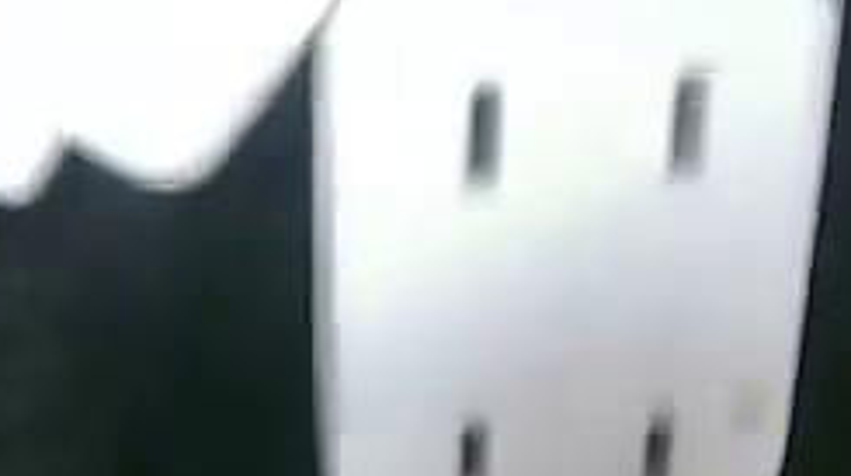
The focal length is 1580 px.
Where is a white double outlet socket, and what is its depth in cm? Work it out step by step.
Position in the image: (578, 290)
Opposite edges: (321, 310), (804, 310)
Apparent size = 804 - 321 = 483 px
True size ≈ 3.3 cm
Distance from the camera = focal length × true size / apparent size = 1580 × 3.3 / 483 = 10.8 cm
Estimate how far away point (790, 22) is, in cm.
10.2
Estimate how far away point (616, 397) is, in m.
0.112
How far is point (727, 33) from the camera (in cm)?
10.2
